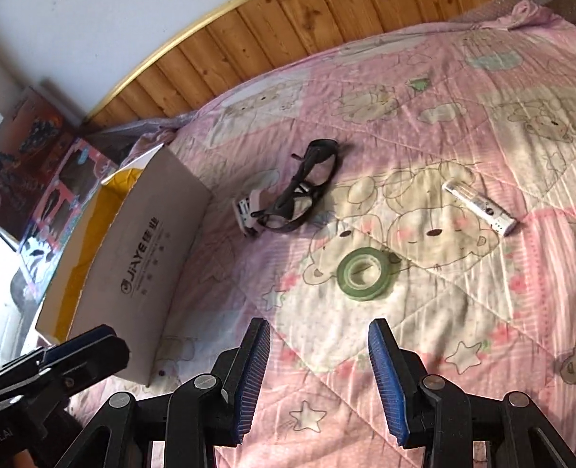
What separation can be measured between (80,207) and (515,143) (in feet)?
3.193

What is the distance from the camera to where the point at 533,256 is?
7.03 inches

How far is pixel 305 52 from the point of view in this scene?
0.597 meters

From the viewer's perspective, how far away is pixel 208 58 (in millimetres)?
633

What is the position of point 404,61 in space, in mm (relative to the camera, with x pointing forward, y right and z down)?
(443, 205, -322)

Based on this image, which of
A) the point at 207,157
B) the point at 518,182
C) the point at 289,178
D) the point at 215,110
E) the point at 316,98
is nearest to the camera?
the point at 518,182

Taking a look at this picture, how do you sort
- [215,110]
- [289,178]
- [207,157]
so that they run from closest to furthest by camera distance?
[289,178], [207,157], [215,110]

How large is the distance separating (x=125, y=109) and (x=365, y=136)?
794 millimetres

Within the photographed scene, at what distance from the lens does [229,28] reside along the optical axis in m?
0.560

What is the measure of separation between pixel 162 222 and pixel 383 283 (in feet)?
0.945

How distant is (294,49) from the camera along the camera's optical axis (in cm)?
59.3

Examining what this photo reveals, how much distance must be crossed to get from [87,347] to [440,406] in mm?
157

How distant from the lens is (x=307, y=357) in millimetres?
236

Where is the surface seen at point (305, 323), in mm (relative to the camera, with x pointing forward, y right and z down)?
(255, 15, 80)

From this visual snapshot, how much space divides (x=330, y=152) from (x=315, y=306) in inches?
7.48

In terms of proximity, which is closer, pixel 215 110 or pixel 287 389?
pixel 287 389

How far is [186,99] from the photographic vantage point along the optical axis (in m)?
0.742

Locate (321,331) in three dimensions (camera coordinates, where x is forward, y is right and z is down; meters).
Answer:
(0.244, 0.028, 0.084)

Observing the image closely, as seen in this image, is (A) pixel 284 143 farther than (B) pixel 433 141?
Yes

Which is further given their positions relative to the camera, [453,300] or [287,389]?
[287,389]

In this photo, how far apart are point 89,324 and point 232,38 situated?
2.136 feet

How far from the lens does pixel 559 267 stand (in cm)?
16.0

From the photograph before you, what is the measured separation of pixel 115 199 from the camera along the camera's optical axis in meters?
0.517
